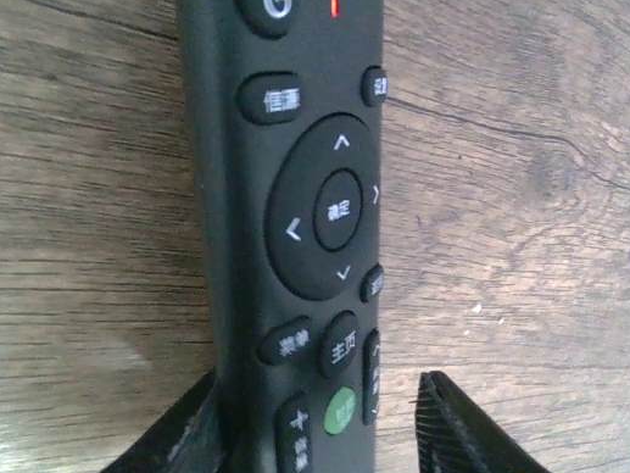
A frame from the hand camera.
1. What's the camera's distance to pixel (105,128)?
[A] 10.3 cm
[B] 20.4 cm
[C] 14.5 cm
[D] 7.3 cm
D
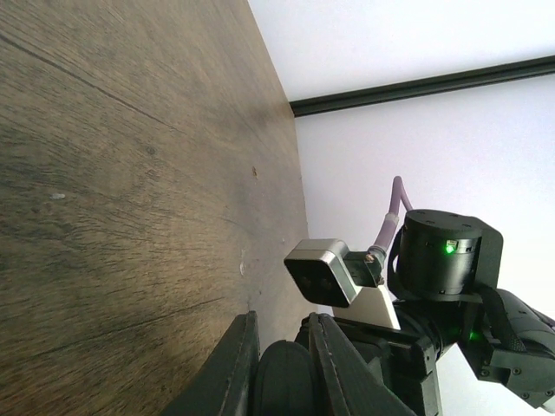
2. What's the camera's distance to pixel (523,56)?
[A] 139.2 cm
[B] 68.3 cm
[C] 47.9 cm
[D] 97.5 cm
B
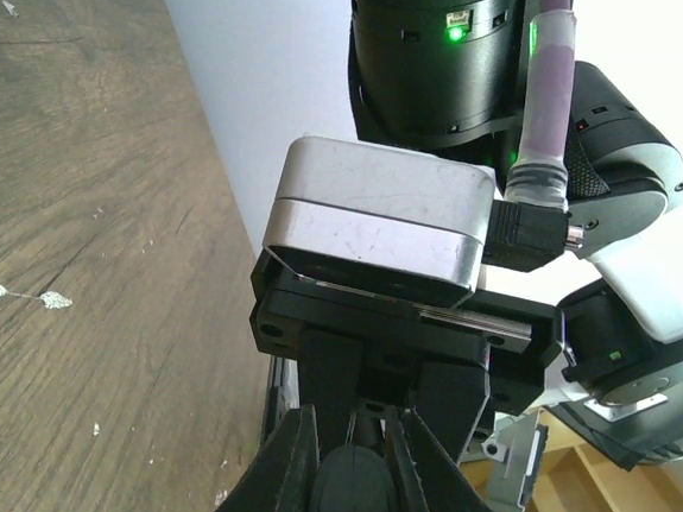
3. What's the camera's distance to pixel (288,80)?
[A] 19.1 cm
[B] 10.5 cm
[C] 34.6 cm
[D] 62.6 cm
D
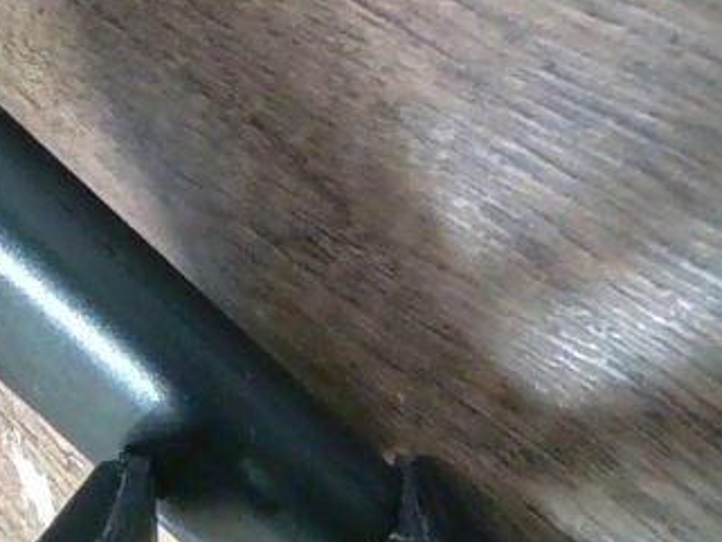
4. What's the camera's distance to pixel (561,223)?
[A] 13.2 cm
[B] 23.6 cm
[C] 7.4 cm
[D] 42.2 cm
C
